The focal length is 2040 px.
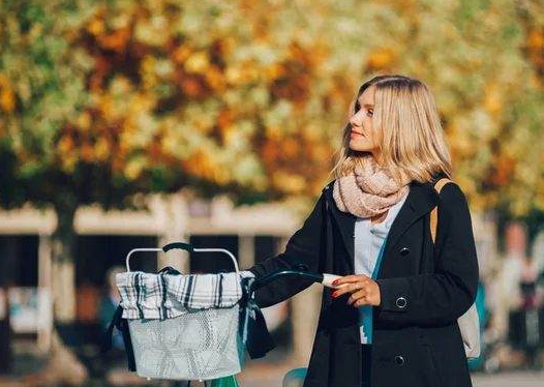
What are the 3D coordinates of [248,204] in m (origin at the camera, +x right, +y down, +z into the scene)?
(-0.35, 0.16, 30.64)

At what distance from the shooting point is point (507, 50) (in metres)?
27.9

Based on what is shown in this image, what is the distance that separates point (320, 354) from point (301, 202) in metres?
19.4

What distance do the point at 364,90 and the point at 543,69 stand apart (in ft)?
77.6

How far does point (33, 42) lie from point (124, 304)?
49.2ft

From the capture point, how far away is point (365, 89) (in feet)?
22.5

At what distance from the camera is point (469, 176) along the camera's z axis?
28259 mm

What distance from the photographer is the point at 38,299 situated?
1880 inches

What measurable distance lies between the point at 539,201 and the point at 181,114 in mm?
9905

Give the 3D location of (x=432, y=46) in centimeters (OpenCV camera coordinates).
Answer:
(202, -185, 2568)

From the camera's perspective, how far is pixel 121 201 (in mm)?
27326

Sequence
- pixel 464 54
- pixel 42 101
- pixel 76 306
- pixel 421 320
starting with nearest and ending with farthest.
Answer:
pixel 421 320, pixel 42 101, pixel 464 54, pixel 76 306

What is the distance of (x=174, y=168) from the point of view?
933 inches

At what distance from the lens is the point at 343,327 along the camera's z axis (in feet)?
21.8

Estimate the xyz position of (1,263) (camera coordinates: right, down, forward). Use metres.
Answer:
(-6.59, 1.70, 49.80)

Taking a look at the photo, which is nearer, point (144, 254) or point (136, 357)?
point (136, 357)

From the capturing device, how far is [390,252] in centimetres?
657

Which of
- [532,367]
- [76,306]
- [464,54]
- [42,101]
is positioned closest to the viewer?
[42,101]

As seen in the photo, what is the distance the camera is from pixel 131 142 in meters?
22.4

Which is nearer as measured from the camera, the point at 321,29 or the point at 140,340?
the point at 140,340

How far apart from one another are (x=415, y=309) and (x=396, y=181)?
48cm

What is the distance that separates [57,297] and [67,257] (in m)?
0.55

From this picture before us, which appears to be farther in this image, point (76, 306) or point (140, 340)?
point (76, 306)
